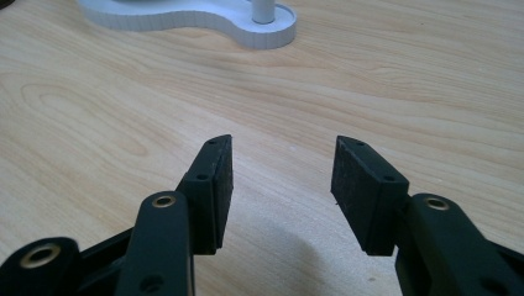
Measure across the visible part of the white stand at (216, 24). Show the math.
Actual span: about 18.1 cm
Endpoints: (100, 24), (294, 24)
Apparent span = 294 - 100 = 194 px
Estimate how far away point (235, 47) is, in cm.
22.9
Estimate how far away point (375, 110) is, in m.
0.18
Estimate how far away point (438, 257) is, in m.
0.05
